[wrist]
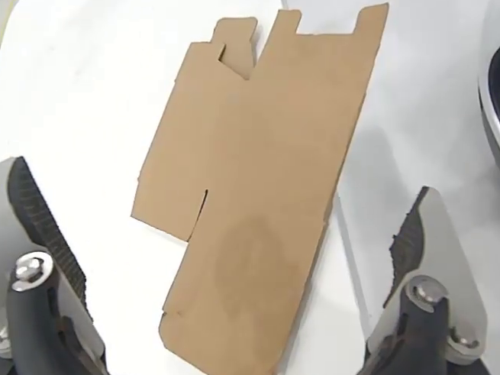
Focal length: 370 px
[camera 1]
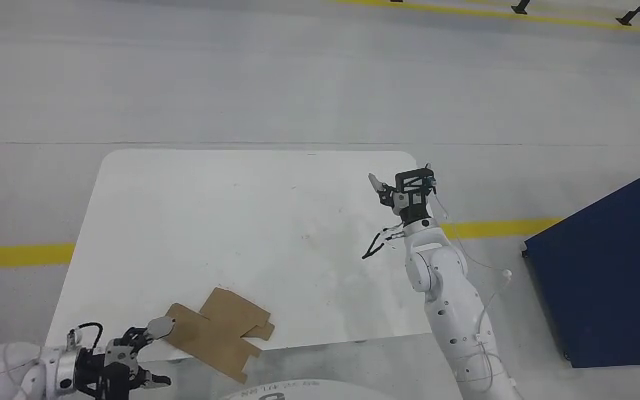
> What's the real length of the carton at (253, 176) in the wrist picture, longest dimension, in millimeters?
~239 mm
